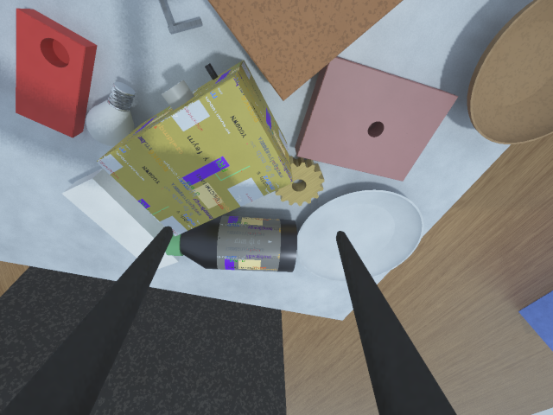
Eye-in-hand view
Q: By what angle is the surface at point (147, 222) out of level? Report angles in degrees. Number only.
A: 90
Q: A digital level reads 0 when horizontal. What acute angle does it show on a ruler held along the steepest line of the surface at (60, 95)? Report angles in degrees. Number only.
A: 0
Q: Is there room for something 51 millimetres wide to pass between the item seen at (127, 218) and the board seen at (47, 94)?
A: no
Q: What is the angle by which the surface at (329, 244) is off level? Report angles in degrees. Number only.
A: 0
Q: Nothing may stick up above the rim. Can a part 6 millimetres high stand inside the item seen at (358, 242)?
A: yes
